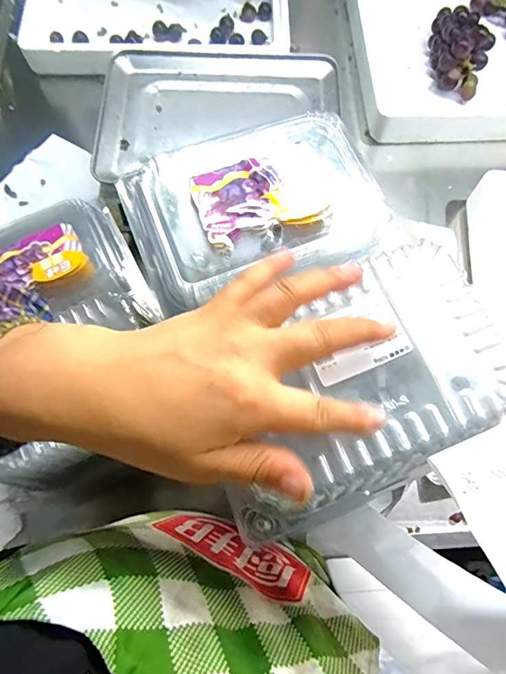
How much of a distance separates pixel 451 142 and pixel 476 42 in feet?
0.473

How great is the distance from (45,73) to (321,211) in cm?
67.4

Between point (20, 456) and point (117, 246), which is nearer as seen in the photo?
point (20, 456)

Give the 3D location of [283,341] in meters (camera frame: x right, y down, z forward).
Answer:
(0.016, 0.002, 0.212)

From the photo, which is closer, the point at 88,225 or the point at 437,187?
the point at 88,225

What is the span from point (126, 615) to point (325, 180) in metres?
0.330

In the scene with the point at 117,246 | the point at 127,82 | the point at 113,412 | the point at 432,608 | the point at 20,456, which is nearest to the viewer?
the point at 113,412

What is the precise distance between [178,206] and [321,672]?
323 millimetres

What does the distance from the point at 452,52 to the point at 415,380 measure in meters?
0.675

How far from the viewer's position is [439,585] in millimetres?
289

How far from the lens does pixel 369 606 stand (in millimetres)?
359

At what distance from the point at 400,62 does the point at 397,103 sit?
10.8 cm

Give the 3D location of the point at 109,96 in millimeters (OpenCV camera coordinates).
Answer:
(-195, -329, 612)

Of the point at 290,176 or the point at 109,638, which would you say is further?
the point at 290,176

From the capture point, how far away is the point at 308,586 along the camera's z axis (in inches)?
12.43

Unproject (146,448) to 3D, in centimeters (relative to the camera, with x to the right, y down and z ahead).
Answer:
(-4.9, 5.2, 19.9)

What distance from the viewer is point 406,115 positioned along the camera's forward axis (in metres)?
0.687

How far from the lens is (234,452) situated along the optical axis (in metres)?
0.206

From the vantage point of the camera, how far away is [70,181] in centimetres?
72.1

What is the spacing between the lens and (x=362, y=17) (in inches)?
29.98

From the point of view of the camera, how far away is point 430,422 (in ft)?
0.785

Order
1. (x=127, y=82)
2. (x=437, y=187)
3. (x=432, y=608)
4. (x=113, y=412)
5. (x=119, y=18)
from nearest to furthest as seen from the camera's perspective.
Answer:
1. (x=113, y=412)
2. (x=432, y=608)
3. (x=127, y=82)
4. (x=437, y=187)
5. (x=119, y=18)

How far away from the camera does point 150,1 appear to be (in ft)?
2.639
